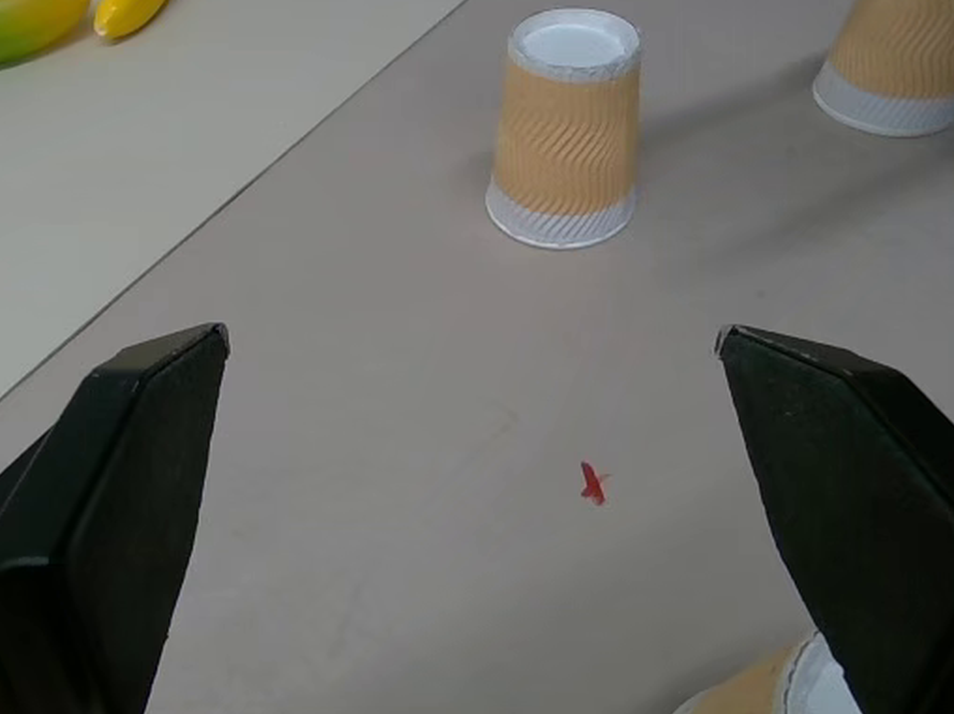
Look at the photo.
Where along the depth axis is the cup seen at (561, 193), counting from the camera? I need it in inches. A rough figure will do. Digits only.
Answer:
12
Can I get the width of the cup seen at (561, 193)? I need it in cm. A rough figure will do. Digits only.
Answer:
6
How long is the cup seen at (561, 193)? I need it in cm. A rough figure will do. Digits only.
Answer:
10
